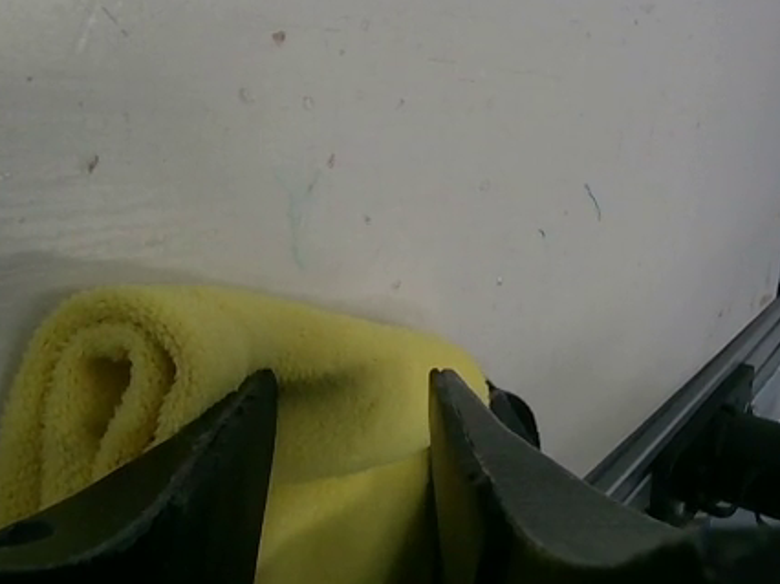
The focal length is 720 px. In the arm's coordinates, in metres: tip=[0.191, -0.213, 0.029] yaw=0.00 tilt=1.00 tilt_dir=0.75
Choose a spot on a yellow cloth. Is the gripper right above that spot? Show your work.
Yellow cloth: at (125, 365)
Going straight down, the gripper lands at: (325, 370)
Error right in the image ≈ -0.040 m
Error up in the image ≈ 0.010 m
Image right, in the arm's axes = (cos(yaw), sin(yaw)) = (cos(0.00), sin(0.00)) = (1.000, 0.000)
Image up, in the arm's axes = (-sin(yaw), cos(yaw)) = (0.000, 1.000)
Move = error right * image right + error up * image up = -0.040 * (1.000, 0.000) + 0.010 * (0.000, 1.000) = (-0.040, 0.010) m
New position = tip + move = (0.191, -0.213) + (-0.040, 0.010) = (0.151, -0.203) m
Length of the move = sqrt((-0.040)^2 + 0.010^2) = 0.041 m
Lined up (within 0.02 m)? 0.041 >= 0.02, so no
